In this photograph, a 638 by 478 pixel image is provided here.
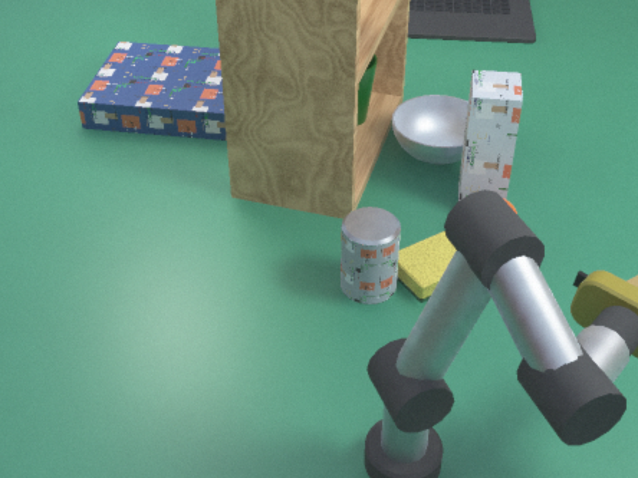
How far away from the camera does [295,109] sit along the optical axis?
3.900 ft

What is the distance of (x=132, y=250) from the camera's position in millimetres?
1237

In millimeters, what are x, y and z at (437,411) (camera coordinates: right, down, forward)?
(115, 167, 873)

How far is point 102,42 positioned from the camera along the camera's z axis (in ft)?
5.558

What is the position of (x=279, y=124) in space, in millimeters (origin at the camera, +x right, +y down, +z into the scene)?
(-55, -159, 1212)

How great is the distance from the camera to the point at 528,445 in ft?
3.260

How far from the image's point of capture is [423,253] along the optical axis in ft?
3.895

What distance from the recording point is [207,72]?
59.10 inches

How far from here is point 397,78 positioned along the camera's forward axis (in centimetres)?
148.9

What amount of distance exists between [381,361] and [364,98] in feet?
2.054

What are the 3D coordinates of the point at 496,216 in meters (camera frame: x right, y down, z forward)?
(0.155, -0.020, 0.775)

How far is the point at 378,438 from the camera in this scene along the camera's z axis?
3.142ft

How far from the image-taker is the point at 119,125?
57.12 inches
